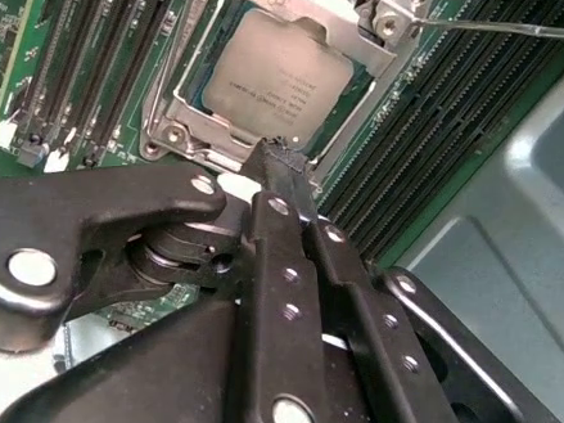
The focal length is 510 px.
Q: Between pixel [467, 17] and pixel [19, 246], which is at greater depth?
A: pixel [467, 17]
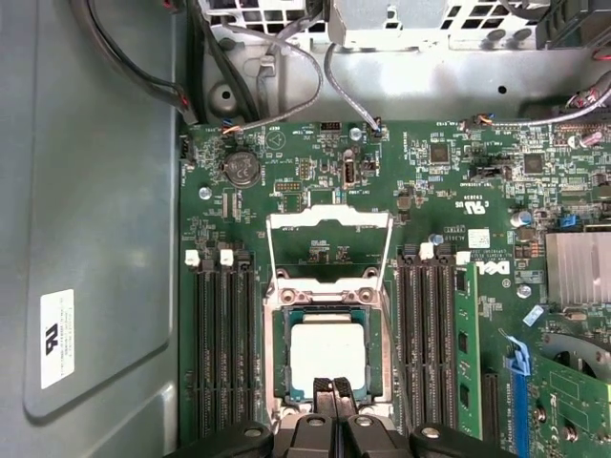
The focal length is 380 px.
Q: Between pixel [139, 36] and pixel [542, 316], which is at greater depth?
A: pixel [542, 316]
